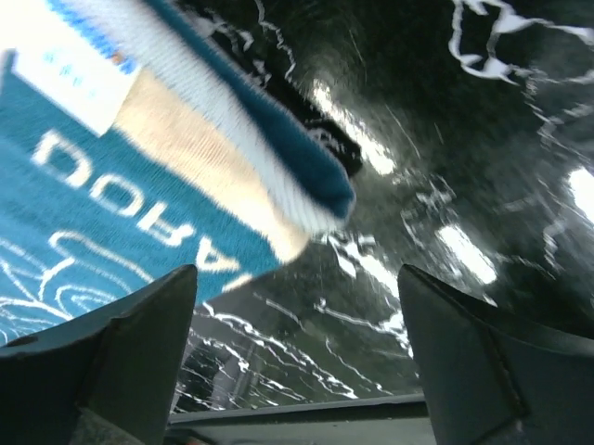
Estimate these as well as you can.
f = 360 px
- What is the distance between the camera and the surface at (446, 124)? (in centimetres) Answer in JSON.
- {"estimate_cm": 11.9}
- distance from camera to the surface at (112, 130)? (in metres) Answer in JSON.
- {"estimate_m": 0.140}
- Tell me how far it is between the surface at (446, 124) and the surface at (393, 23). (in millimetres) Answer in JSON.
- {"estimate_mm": 37}
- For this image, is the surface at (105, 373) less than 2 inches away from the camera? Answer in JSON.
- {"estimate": false}
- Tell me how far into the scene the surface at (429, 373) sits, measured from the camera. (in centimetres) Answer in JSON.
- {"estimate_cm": 11.6}
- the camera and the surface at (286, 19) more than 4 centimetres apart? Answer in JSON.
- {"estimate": true}
